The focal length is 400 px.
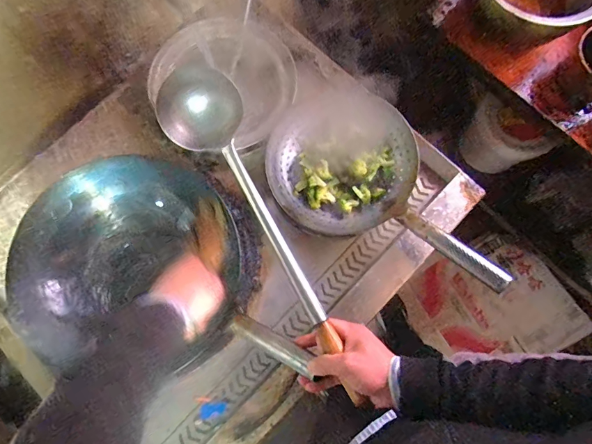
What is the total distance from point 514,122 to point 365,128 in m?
0.462

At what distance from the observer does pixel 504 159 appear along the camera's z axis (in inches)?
46.46

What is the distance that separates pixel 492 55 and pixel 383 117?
1.014 ft

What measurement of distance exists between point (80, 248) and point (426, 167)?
703mm

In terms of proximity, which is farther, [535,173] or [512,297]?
[512,297]

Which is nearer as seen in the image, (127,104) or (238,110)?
(238,110)

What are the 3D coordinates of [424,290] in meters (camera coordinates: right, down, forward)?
(0.484, 0.258, 1.513)

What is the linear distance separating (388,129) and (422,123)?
601 mm

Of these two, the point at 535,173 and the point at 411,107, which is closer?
the point at 535,173

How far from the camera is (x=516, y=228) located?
54.09 inches

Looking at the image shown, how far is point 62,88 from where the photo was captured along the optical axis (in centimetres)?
80.3

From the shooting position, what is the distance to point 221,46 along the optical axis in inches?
33.52

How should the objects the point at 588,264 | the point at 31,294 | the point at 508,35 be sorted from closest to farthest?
the point at 31,294, the point at 508,35, the point at 588,264

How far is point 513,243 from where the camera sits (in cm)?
143.7

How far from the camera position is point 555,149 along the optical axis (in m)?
0.969

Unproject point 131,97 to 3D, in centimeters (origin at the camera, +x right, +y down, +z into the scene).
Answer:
(-36.8, -28.0, 90.1)

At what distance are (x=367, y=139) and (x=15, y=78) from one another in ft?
2.160

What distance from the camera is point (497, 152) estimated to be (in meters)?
1.182

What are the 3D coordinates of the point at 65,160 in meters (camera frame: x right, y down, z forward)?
(-0.496, -0.132, 0.863)

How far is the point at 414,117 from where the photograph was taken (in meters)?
1.355

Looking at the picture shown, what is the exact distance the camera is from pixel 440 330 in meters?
1.483

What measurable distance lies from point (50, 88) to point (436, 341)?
53.24 inches

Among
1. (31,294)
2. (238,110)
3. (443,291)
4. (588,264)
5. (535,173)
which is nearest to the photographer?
(238,110)
